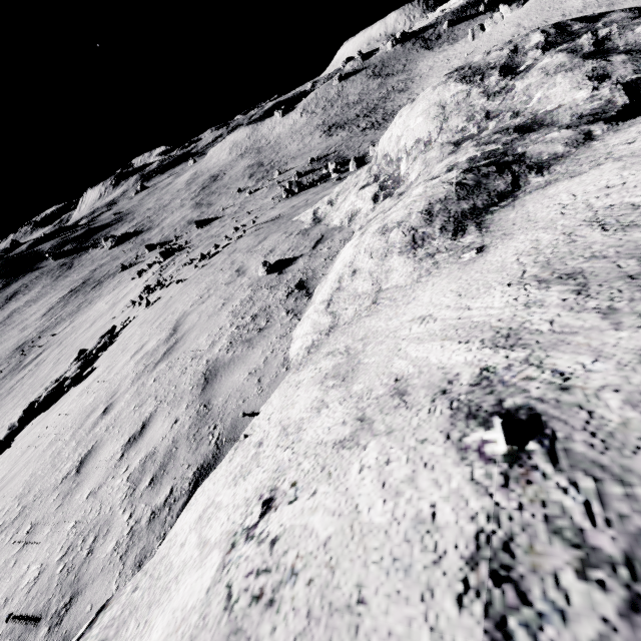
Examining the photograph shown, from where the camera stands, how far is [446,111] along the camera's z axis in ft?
19.7

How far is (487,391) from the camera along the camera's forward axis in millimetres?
1487

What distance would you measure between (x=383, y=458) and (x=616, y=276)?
1.56 meters

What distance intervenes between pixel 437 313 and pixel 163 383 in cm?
455

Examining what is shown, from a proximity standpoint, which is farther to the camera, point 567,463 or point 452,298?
point 452,298

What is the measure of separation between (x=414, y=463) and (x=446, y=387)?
48cm

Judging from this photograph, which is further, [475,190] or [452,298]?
[475,190]

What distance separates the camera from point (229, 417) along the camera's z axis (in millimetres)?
3428

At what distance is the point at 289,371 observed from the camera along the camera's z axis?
3.57 m

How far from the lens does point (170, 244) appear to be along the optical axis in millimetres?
48156

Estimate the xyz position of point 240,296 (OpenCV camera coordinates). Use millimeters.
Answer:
(-1682, -497, 6770)

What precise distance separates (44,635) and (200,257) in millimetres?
14219

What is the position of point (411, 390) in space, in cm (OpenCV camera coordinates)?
(52, 40, 183)

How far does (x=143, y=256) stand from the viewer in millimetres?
52375

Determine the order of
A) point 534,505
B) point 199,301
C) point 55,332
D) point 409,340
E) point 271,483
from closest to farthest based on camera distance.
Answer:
point 534,505 < point 271,483 < point 409,340 < point 199,301 < point 55,332

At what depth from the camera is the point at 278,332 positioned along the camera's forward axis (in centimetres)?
450

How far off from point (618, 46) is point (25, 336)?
6024 cm

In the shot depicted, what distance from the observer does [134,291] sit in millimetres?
30312

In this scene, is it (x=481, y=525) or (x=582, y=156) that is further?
(x=582, y=156)

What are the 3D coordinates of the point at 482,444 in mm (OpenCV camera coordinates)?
(638, 488, 1264)

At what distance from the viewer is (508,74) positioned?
5.57 meters

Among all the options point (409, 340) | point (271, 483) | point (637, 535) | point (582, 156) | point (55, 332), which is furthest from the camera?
point (55, 332)

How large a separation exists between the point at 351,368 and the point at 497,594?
1.76 meters
